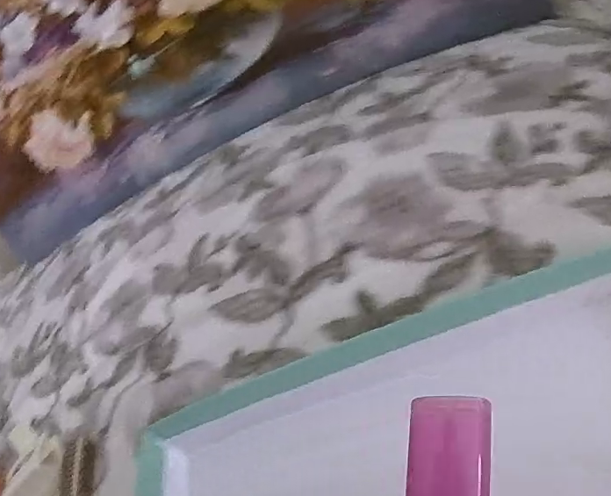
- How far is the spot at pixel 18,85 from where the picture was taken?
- 0.456 m.
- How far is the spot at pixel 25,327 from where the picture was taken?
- 0.495 m.
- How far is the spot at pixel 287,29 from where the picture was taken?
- 0.414 m.
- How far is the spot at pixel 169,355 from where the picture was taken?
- 0.324 m.
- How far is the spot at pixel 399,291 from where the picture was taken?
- 0.260 m.
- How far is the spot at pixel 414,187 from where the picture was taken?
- 0.306 m.
